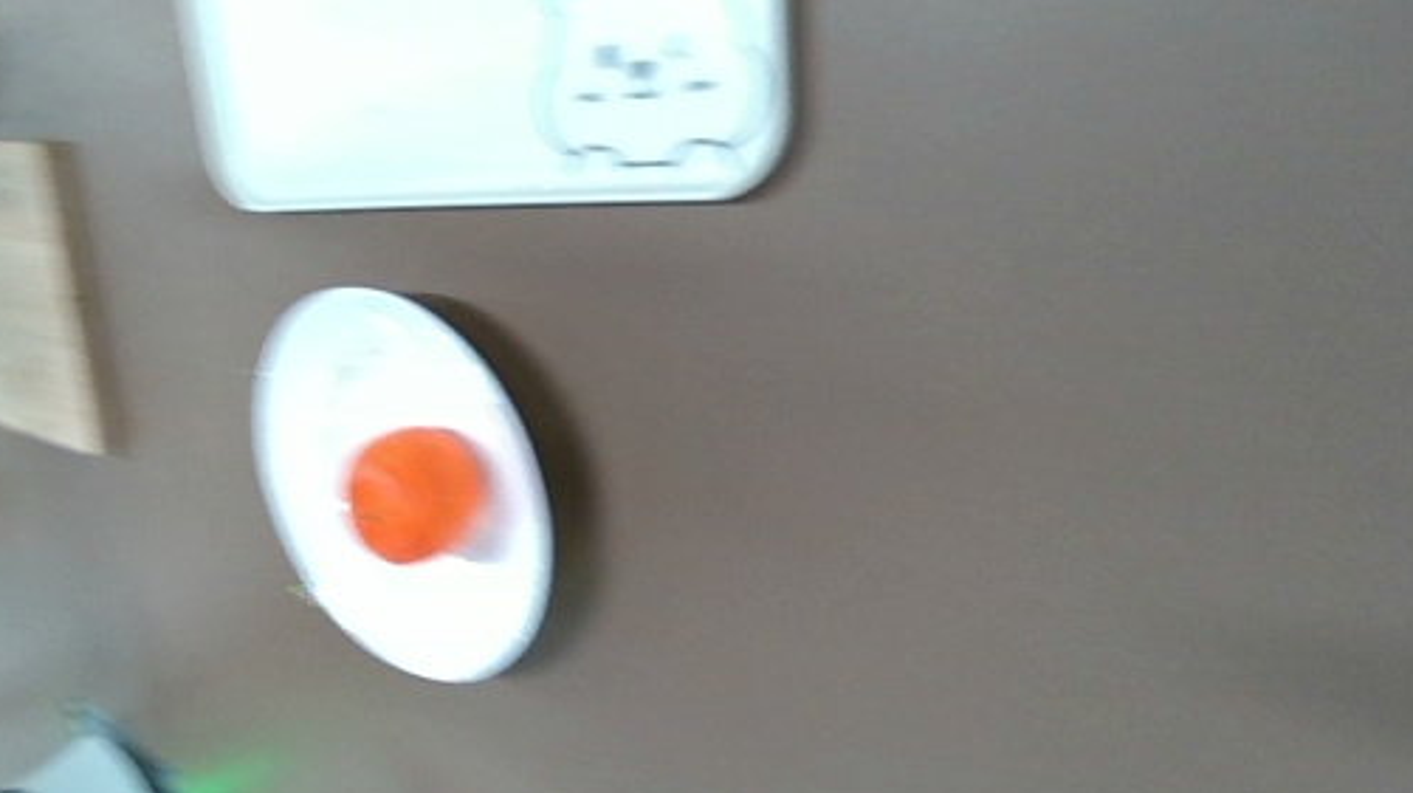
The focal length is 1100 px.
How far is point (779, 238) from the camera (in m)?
0.443
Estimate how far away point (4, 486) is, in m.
1.045
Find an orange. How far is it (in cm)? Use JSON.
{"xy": [413, 478], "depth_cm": 55.4}
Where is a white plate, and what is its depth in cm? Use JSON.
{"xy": [362, 365], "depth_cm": 61.3}
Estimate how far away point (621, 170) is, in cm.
47.7
